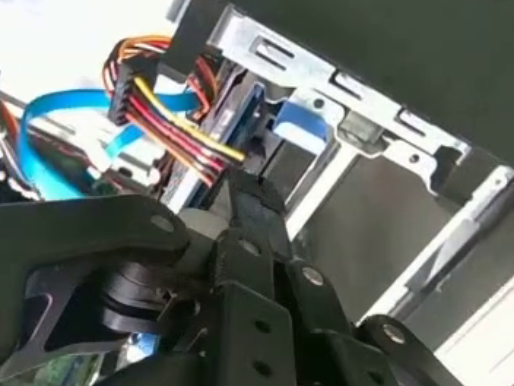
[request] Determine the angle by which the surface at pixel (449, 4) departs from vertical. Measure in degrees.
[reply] 90 degrees
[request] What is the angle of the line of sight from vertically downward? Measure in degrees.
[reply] 29 degrees
